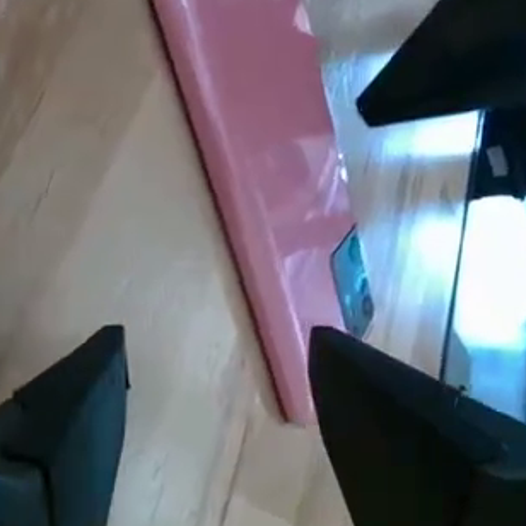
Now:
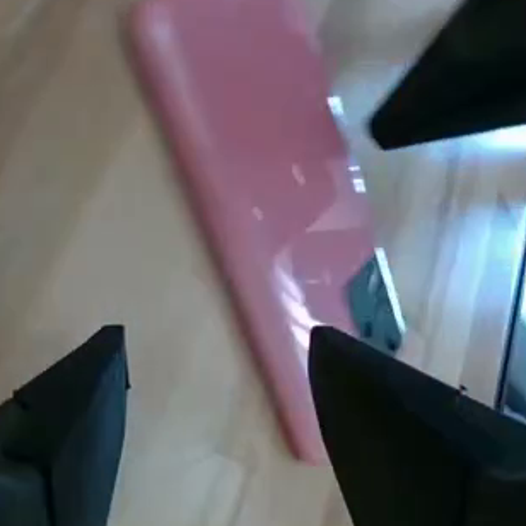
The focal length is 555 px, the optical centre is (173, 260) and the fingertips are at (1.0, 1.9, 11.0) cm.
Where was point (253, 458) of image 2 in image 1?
[249, 419]
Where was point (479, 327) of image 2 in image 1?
[423, 323]
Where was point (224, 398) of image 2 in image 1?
[225, 360]
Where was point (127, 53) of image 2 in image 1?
[151, 10]
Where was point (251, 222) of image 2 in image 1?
[257, 202]
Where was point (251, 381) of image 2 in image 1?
[250, 344]
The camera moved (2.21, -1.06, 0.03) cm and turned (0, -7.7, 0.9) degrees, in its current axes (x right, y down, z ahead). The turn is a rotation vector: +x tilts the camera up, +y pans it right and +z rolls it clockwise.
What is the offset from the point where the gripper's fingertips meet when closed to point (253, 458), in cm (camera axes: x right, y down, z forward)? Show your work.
Match in image 1: (249, 419)
Lens distortion: small
Without the rotation = (249, 419) rotated by (0, 7.7, -0.9) degrees = (329, 422)
Disparity in x = 329 - 253 = 76 px
Pixels from centre = 329 - 173 = 156 px
Depth = (focal length · move right - pixels from centre · move ahead) / disparity = (555 · 2.21 - 156 · 0.03) / 76 = (1226.55 - 4.68) / 76 = 1221.87 / 76 = 16.1 cm
Right of the camera = (x - centre x) · depth / focal length = (253 - 173) · 16.1 / 555 = 2.3 cm
Down from the camera = (y - centre y) · depth / focal length = (458 - 260) · 16.1 / 555 = 5.7 cm
Offset = (right, down, depth) - fingertips = (2.3, 5.7, 16.1) - (1.0, 1.9, 11.0) = (1.3, 3.8, 5.1) cm
Between the fingers? no
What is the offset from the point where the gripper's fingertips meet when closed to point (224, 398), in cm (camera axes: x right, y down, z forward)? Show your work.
Match in image 1: (225, 360)
Lens distortion: small
Without the rotation = (225, 360) rotated by (0, 7.7, -0.9) degrees = (303, 361)
Disparity in x = 303 - 224 = 79 px
Pixels from centre = 303 - 173 = 130 px
Depth = (focal length · move right - pixels from centre · move ahead) / disparity = (555 · 2.21 - 130 · 0.03) / 79 = (1226.55 - 3.9) / 79 = 1222.65 / 79 = 15.5 cm
Right of the camera = (x - centre x) · depth / focal length = (224 - 173) · 15.5 / 555 = 1.4 cm
Down from the camera = (y - centre y) · depth / focal length = (398 - 260) · 15.5 / 555 = 3.9 cm
Offset = (right, down, depth) - fingertips = (1.4, 3.9, 15.5) - (1.0, 1.9, 11.0) = (0.4, 2.0, 4.5) cm
Between the fingers? no
